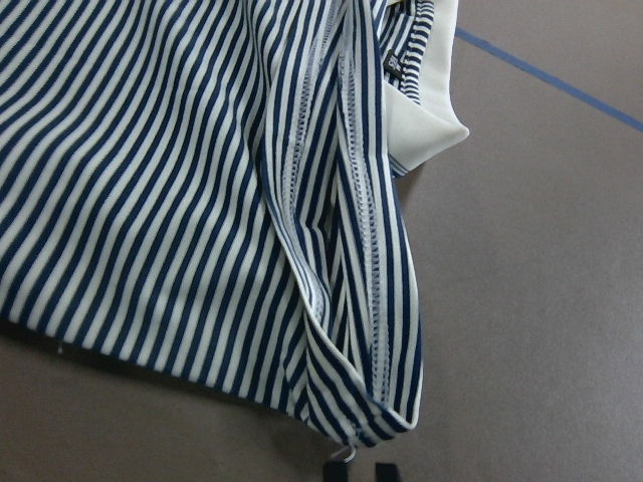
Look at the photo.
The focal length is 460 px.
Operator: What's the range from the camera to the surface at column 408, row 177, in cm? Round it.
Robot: 25 cm
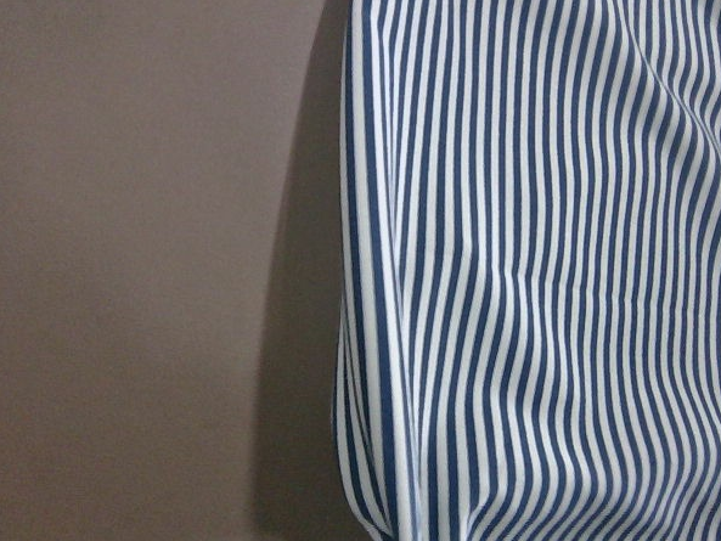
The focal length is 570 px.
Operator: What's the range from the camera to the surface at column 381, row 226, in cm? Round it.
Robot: 16 cm
